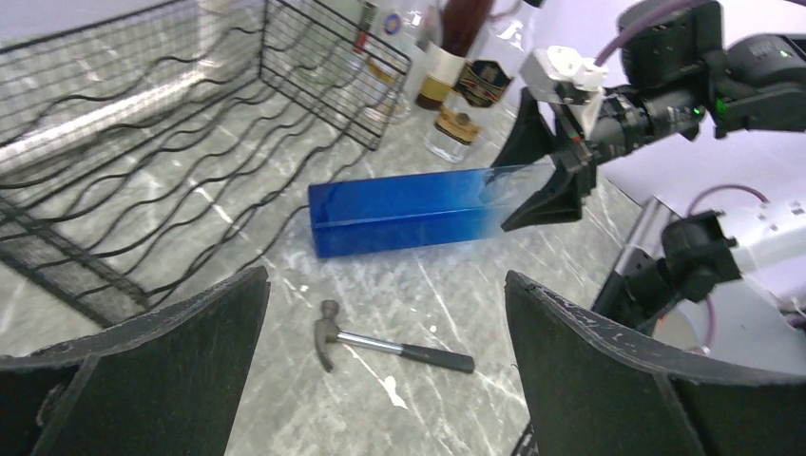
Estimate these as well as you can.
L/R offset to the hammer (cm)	left by 6.3
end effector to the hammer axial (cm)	8.5
